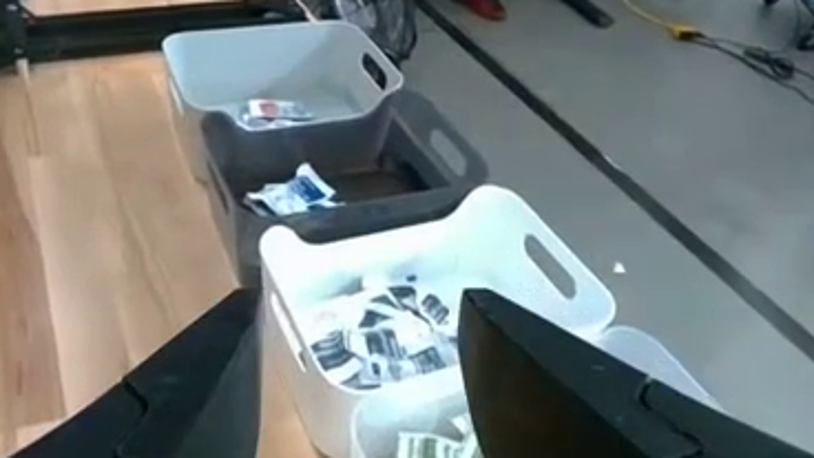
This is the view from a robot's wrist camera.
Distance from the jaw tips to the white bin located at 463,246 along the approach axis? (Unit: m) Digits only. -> 0.393
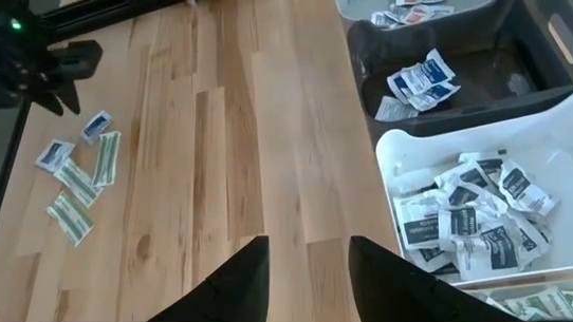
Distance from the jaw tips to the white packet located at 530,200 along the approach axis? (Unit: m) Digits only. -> 0.184
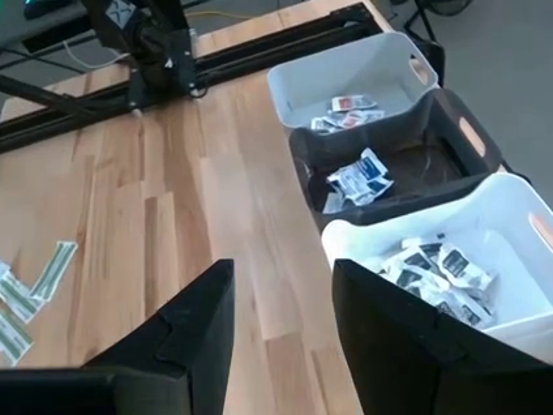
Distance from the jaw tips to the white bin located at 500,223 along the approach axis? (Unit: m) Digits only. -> 0.297
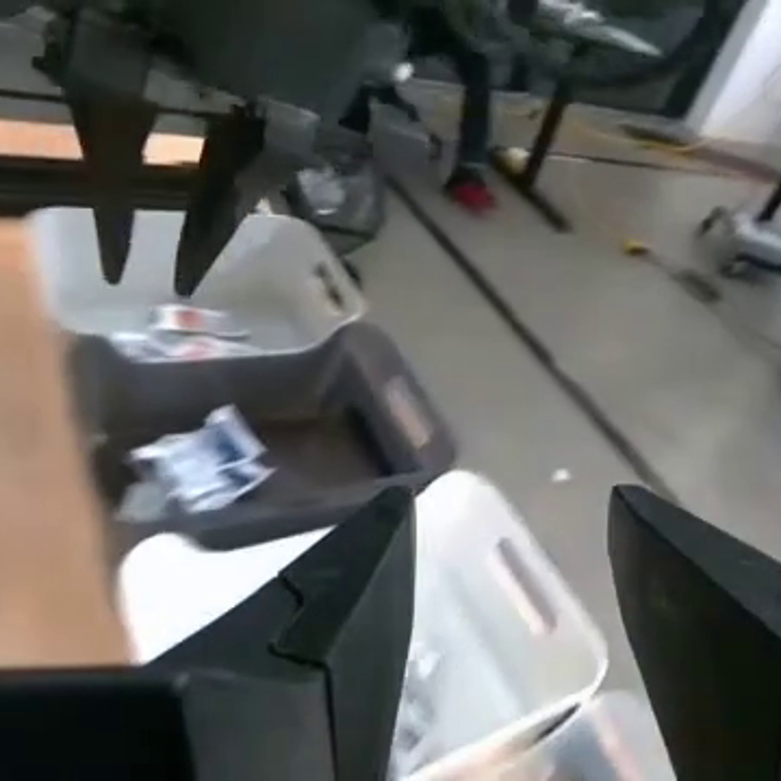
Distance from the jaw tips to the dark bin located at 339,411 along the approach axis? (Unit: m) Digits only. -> 0.378
